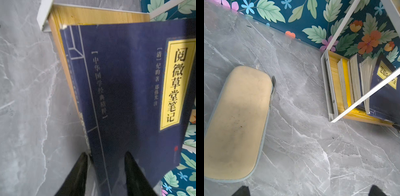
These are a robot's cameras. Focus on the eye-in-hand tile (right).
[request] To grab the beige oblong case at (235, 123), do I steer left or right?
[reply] left
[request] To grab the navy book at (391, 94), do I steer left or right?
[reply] right
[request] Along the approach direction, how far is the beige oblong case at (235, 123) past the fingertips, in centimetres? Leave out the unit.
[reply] 10.6
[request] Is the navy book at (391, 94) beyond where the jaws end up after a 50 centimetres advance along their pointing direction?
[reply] no
